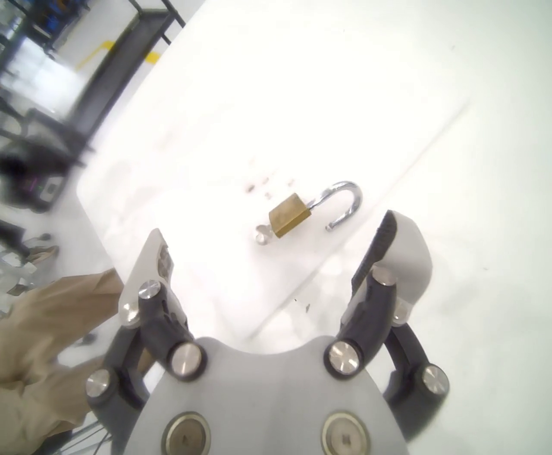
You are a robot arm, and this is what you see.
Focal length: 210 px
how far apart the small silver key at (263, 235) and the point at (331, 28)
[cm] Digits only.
26.1
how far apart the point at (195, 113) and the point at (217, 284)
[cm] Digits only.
24.0
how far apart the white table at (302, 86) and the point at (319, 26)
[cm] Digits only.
9.1
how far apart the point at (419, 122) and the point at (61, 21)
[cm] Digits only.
416.2
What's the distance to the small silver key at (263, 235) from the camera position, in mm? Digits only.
210
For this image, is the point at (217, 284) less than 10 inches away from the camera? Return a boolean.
True
